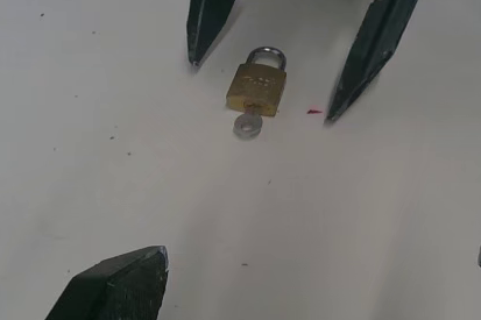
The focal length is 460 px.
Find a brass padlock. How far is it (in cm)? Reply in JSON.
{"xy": [256, 89], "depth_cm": 20.4}
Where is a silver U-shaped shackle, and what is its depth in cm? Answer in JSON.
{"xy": [264, 50], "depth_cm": 22.5}
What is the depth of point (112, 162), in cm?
19.0
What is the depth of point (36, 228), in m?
0.17
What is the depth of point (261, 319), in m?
0.16
